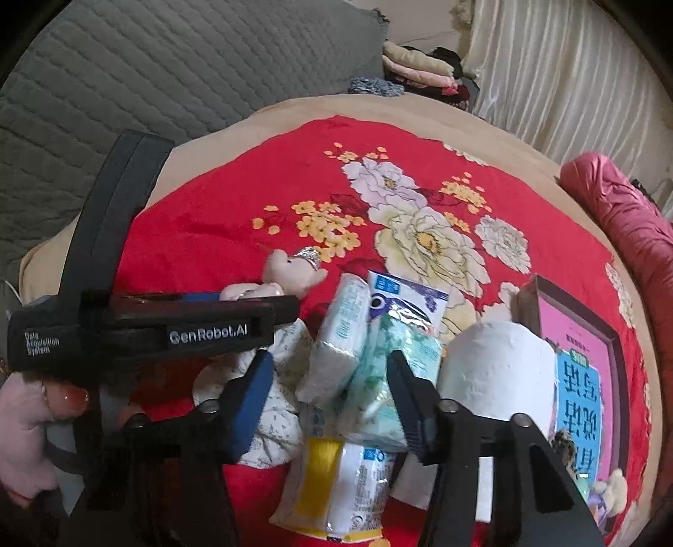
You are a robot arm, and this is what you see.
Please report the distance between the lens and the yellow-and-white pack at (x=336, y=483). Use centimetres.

Depth: 12.3 centimetres.

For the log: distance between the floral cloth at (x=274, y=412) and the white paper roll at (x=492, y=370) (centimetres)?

It comes to 13.1 centimetres.

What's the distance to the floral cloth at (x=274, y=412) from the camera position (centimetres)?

Looks like 14.0 centimetres.

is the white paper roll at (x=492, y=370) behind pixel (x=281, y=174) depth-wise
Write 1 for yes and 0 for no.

0

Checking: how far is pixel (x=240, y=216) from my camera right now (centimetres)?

Depth: 28.0 centimetres.

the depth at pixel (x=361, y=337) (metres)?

0.136 metres or so.

